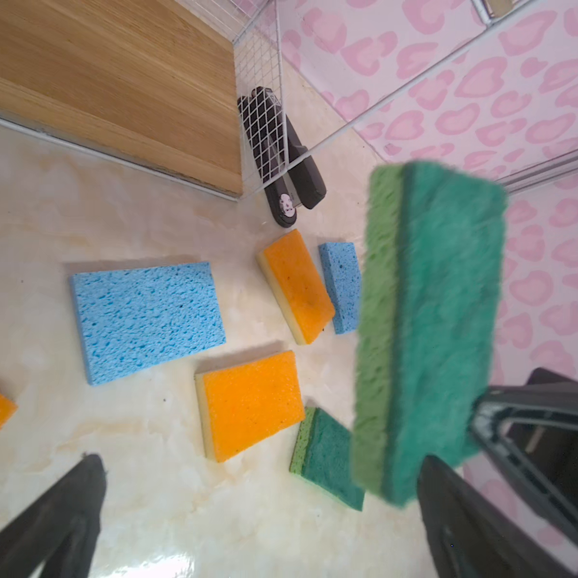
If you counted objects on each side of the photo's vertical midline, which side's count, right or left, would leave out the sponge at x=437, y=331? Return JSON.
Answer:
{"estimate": "left"}
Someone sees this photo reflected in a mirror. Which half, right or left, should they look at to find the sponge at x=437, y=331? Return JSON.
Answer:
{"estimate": "left"}
